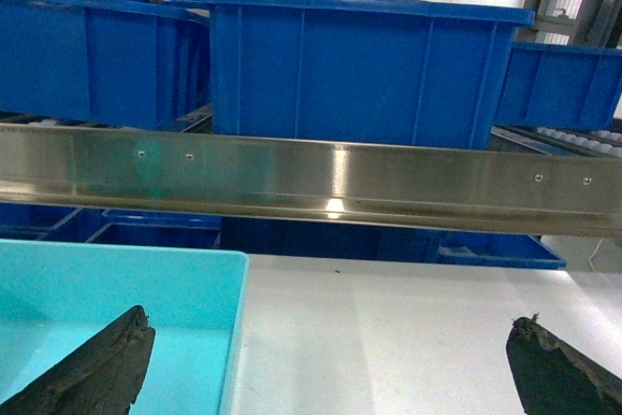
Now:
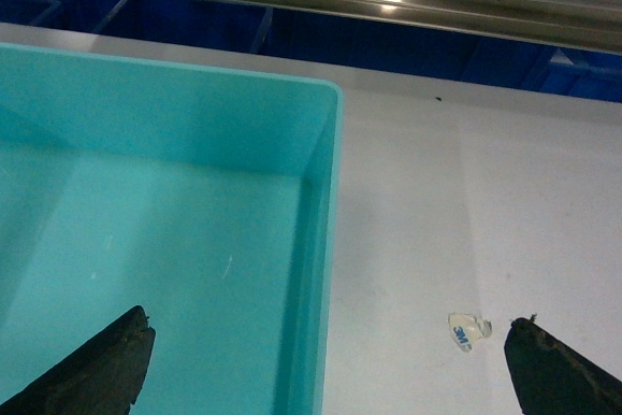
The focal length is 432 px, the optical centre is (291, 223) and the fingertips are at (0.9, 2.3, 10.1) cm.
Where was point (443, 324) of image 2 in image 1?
out of view
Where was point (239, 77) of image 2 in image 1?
[176, 253]
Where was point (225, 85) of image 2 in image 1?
[167, 259]
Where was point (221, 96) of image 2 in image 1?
[165, 268]
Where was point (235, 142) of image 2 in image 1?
[175, 304]
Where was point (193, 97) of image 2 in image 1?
[145, 270]
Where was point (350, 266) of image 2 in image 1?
[269, 393]
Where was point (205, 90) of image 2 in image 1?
[153, 265]
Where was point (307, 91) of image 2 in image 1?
[224, 260]
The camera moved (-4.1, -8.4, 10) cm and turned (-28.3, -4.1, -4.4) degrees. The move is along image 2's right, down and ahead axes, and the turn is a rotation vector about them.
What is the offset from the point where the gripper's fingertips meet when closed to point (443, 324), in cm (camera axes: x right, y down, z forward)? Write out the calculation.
In image 1: out of view, so can't triangulate
Estimated depth ≈ 30.8 cm
Right of the camera = (x - centre x) × depth / focal length = (443 - 291) × 30.8 / 432 = 10.8 cm
Down from the camera = (y - centre y) × depth / focal length = (324 - 223) × 30.8 / 432 = 7.2 cm
From the fingertips = (right, down, depth) - fingertips = (10.8, 7.2, 30.8) - (0.9, 2.3, 10.1) = (9.9, 4.9, 20.7) cm
Is that point where the fingertips would close? no
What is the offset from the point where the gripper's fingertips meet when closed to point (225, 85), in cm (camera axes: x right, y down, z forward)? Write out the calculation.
In image 1: (167, 259)
Lens distortion: small
Corrected for the turn = (167, 259) rotated by (28.3, 4.1, 4.4) degrees = (197, 27)
Shift in y = 27 - 85 = -58 px
Pixels from centre = 27 - 223 = -196 px
Depth = (focal length × move down - pixels from centre × move ahead) / shift = (432 × (-8.4) - (-196) × 10) / (-58) = (-3628.8 - (-1960)) / (-58) = -1668.8 / (-58) = 28.8 cm
Right of the camera = (x - centre x) × depth / focal length = (225 - 291) × 28.8 / 432 = -4.4 cm
Down from the camera = (y - centre y) × depth / focal length = (85 - 223) × 28.8 / 432 = -9.2 cm
From the fingertips = (right, down, depth) - fingertips = (-4.4, -9.2, 28.8) - (0.9, 2.3, 10.1) = (-5.3, -11.5, 18.7) cm
Is that point where the fingertips would close? no
